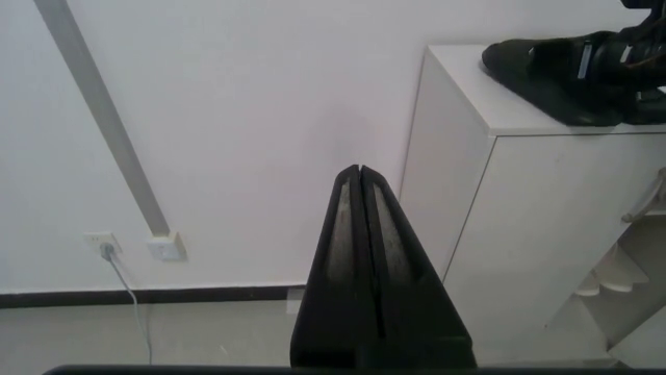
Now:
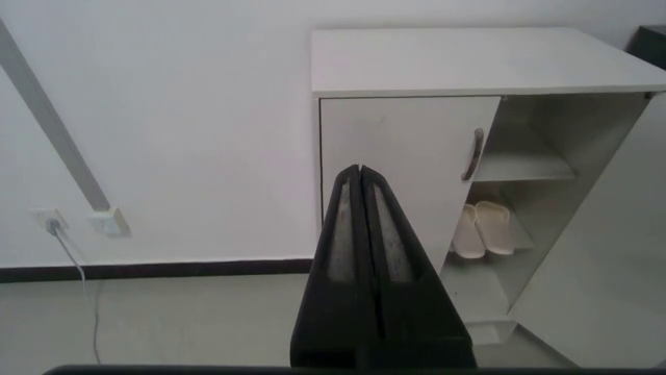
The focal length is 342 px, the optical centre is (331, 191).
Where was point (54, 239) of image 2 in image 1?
[108, 264]
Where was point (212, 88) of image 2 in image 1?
[301, 107]
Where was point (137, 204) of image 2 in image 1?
[200, 229]
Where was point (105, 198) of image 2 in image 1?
[166, 223]
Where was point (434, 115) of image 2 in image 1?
[622, 153]
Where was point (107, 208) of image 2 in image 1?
[167, 234]
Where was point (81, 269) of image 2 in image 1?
[133, 293]
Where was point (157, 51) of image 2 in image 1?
[246, 67]
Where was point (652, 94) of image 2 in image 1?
out of view
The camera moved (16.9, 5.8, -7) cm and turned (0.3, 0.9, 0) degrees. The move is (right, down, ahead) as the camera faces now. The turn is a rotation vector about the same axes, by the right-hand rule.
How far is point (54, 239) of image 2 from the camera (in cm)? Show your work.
Match in image 1: (108, 264)
Lens distortion: small
Corrected for the turn = (108, 264) rotated by (-0.3, -0.9, 0) degrees = (100, 267)
Parallax in x = 100 − 54 = 46 px
Pixels from centre = 100 − 331 = -231 px
Depth = (focal length × move right − pixels from centre × move ahead) ÷ parallax = (342 × 16.9 − (-231) × (-7)) ÷ 46 = (5779.8 − 1617) ÷ 46 = 4162.8 ÷ 46 = 90.5 cm
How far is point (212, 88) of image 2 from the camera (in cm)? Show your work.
Match in image 1: (301, 107)
Lens distortion: small
Corrected for the turn = (301, 107) rotated by (-0.3, -0.9, 0) degrees = (296, 109)
Parallax in x = 296 − 212 = 84 px
Pixels from centre = 296 − 331 = -35 px
Depth = (focal length × move right − pixels from centre × move ahead) ÷ parallax = (342 × 16.9 − (-35) × (-7)) ÷ 84 = (5779.8 − 245) ÷ 84 = 5534.8 ÷ 84 = 65.9 cm
